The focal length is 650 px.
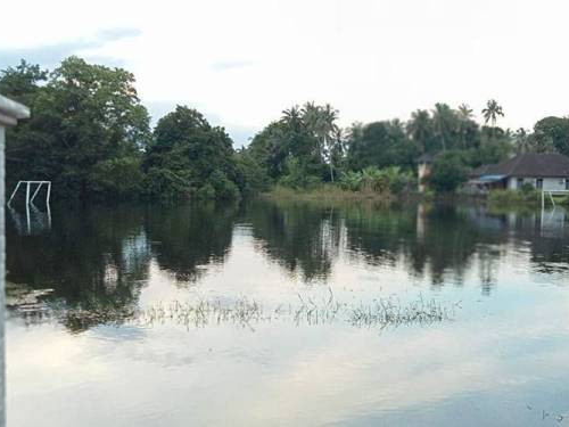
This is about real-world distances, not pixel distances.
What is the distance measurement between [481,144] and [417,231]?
146ft

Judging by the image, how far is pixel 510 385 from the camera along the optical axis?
35.6 feet

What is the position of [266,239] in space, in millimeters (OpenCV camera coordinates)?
(-841, 1251, 30843)

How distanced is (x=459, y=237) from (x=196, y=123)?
41.1 meters

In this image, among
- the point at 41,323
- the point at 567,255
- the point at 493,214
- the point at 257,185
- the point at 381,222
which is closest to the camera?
the point at 41,323

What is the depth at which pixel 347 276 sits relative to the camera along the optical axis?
824 inches

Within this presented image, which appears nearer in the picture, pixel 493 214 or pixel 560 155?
pixel 493 214

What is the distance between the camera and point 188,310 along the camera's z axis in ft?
51.2

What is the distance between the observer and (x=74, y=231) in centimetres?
3185

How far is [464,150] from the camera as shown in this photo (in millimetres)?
73589

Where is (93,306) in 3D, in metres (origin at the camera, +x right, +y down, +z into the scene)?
(-4.66, 2.28, 15.83)

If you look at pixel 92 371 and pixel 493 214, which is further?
pixel 493 214

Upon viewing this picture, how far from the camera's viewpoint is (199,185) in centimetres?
6669

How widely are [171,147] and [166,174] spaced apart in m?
4.39

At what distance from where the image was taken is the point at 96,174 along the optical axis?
5410 centimetres

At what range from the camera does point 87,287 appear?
1805 cm

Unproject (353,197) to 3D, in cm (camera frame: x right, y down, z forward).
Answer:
(772, -178, 7215)

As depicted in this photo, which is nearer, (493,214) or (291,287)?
(291,287)

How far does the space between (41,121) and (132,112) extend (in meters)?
7.30

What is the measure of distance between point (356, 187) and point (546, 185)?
69.6 feet

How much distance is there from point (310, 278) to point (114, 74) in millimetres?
38696

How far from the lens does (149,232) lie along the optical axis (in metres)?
32.5

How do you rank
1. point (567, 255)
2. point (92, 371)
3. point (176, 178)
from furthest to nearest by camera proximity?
point (176, 178) → point (567, 255) → point (92, 371)
